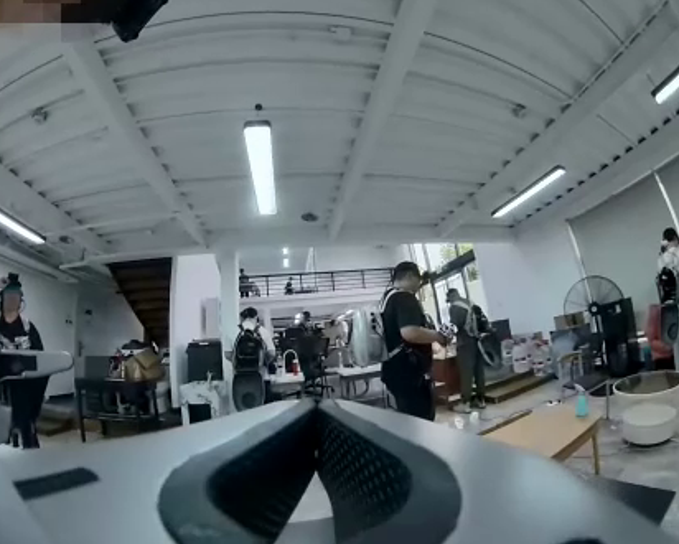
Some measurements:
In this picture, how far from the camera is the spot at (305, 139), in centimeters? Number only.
204.2
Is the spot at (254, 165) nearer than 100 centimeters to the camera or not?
no
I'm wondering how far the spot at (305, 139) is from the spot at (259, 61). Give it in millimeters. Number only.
802
